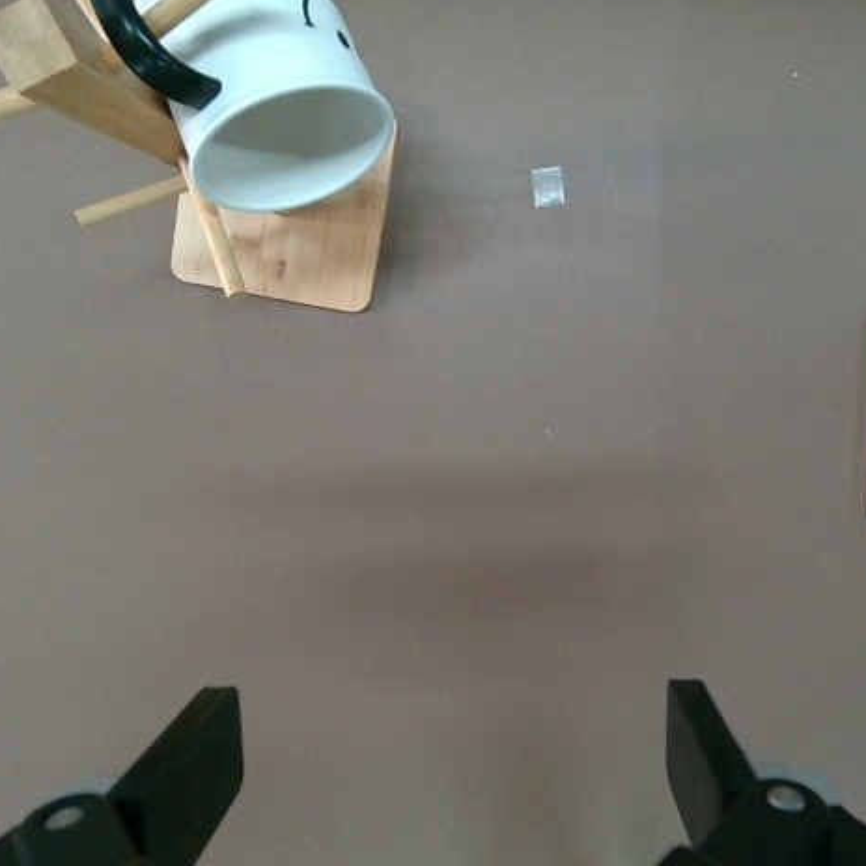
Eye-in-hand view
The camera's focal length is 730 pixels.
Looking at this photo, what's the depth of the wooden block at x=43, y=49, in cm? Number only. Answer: 24.8
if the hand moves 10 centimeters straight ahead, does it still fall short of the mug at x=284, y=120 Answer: yes
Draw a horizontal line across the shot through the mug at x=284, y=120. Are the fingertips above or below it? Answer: below
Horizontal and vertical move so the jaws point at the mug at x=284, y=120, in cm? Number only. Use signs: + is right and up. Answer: -10.0, +19.8
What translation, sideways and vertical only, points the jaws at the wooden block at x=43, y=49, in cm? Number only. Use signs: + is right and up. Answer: -14.9, +18.5
